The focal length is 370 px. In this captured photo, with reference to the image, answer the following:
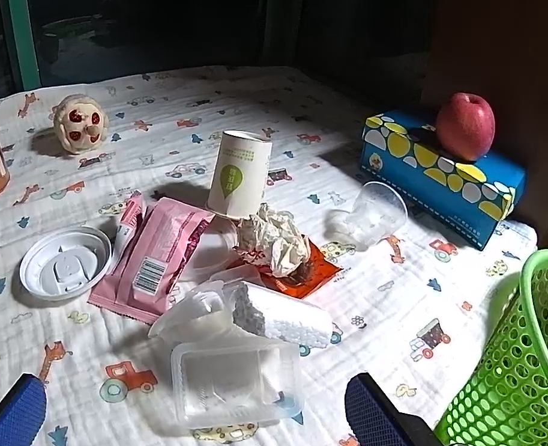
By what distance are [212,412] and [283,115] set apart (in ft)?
1.81

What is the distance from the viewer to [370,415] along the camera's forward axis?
0.09 meters

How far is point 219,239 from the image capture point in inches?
15.30

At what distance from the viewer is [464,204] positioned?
0.43 metres

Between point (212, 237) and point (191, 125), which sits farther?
point (191, 125)

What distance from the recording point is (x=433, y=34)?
0.53m

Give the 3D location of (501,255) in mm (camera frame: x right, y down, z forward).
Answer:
(317, 31, 439)

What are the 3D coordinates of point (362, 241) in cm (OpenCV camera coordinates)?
(10.4, 1.9, 42.1)

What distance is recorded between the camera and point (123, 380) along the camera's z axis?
247 mm

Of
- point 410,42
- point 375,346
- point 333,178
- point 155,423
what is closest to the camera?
point 155,423

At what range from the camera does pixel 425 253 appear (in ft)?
1.36

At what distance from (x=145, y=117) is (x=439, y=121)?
47.4 cm

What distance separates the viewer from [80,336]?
26.9cm

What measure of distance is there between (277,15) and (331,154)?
1.700ft

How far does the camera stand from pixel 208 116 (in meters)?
0.63

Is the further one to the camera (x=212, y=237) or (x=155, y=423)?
(x=212, y=237)

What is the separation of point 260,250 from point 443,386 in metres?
0.20
